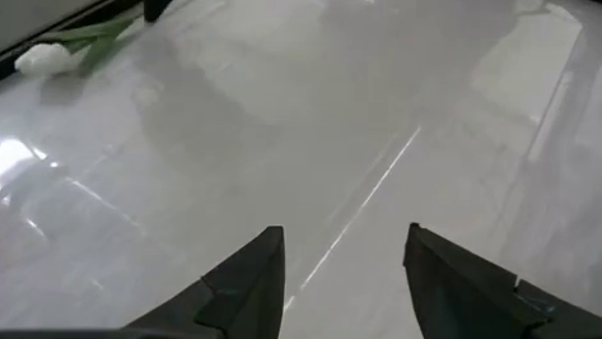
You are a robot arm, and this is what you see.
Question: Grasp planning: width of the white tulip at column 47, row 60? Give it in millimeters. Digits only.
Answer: 33

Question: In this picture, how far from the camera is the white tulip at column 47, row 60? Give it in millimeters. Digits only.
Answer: 423

